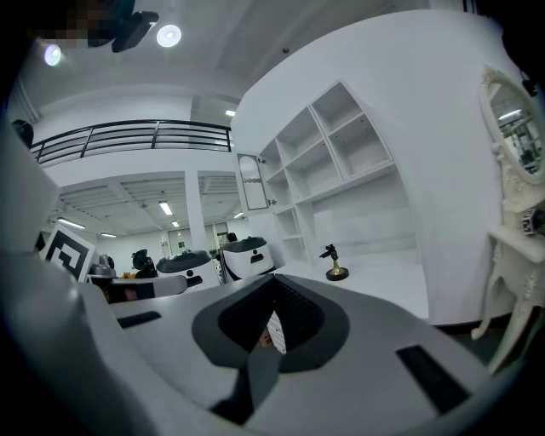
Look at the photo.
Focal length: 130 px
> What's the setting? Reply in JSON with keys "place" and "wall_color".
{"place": "large indoor room with an upper balcony", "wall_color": "white"}
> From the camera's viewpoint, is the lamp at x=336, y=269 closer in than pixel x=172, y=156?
Yes.
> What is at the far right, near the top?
It is an oval mirror in an ornate white frame.
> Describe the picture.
A fisheye view over a gripper shows a bright white room with a shelving unit, a small dark and gold figurine on its desk surface, an ornate mirrored dressing table on the right, and a black-railed balcony above.
